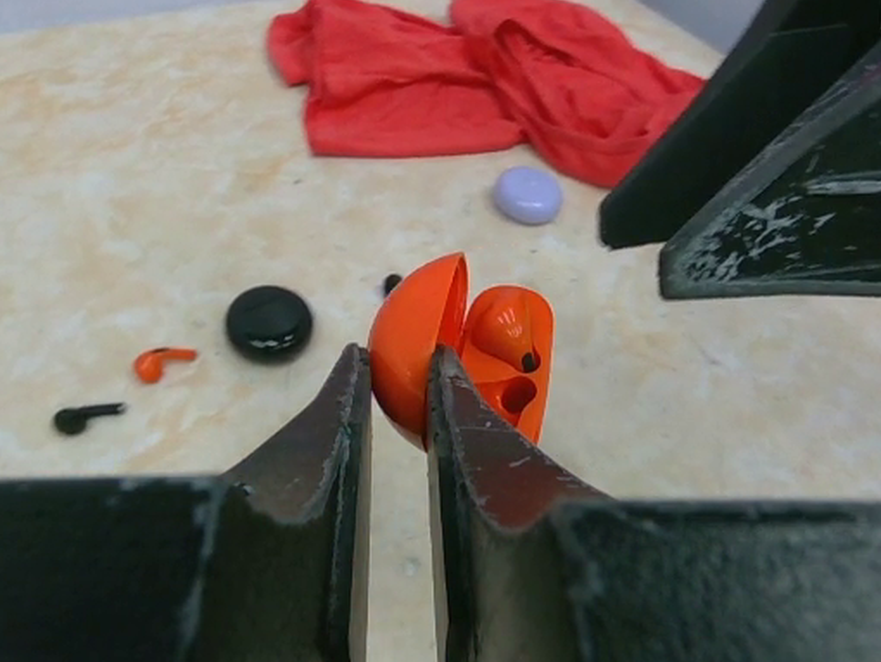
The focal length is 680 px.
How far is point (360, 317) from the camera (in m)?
0.40
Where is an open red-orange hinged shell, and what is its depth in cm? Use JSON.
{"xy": [481, 346], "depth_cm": 15.4}
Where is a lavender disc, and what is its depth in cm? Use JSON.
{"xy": [529, 194], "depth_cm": 47.7}
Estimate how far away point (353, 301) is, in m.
0.41
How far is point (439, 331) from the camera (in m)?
0.14
